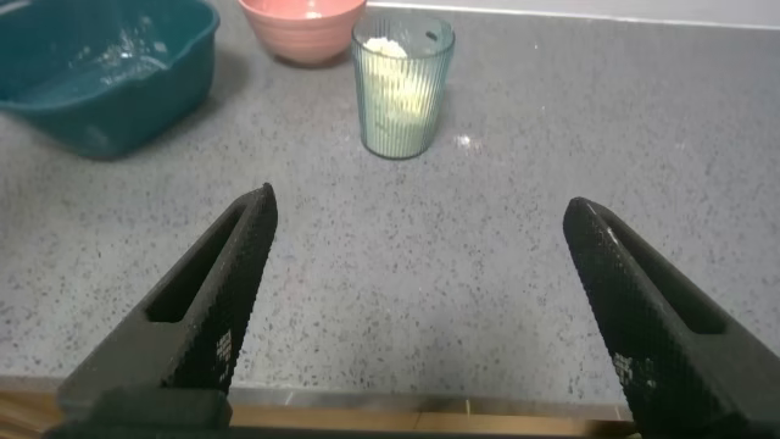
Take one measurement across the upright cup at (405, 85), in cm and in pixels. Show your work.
Real size: about 7.7 cm
Edge pixels: (356, 85), (445, 85)
Size in the image = 445 - 356 = 89 px
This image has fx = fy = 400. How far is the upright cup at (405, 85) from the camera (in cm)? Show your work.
Distance from the camera = focal length * real size / size in the image = 400 * 7.7 / 89 = 34.6 cm
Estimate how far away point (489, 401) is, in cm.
24.8
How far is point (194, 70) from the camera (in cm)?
37.0
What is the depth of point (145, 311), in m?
0.076
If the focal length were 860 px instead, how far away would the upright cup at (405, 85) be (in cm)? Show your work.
Distance from the camera = focal length * real size / size in the image = 860 * 7.7 / 89 = 74.4 cm
